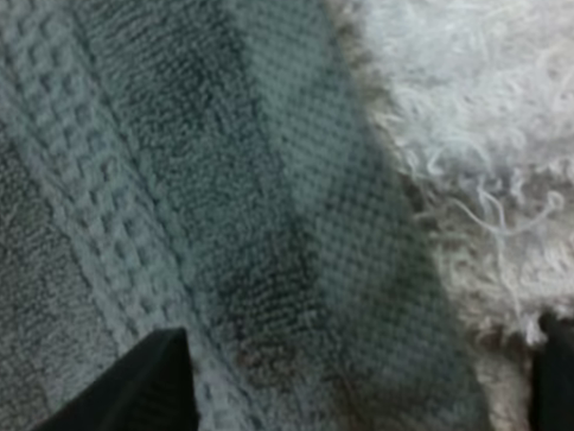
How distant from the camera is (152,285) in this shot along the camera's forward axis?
0.136m

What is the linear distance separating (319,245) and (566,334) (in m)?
0.039

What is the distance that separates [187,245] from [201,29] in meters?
0.037

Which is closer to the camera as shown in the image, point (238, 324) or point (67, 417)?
point (67, 417)

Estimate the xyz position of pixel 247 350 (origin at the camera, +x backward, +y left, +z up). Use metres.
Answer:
(-0.129, 0.007, -0.024)

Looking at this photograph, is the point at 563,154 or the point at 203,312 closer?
the point at 563,154

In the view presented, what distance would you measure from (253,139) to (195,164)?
1.3 cm

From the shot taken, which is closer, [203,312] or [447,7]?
[447,7]

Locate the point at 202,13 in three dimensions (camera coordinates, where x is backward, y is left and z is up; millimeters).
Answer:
(-119, 14, 33)

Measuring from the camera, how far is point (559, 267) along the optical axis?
10.4 centimetres

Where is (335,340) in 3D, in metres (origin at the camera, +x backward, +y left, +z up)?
(-0.117, -0.008, -0.020)

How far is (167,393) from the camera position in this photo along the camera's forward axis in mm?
107

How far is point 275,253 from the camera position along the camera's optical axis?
12.0cm

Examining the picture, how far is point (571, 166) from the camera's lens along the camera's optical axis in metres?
0.098

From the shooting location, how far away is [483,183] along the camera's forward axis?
10.4cm

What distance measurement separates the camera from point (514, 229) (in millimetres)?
105

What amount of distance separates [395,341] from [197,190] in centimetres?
4.3

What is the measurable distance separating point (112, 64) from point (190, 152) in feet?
0.069

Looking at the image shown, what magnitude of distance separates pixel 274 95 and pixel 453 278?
4.1cm

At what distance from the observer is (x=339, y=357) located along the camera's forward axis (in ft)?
0.386

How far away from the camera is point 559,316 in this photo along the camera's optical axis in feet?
0.344
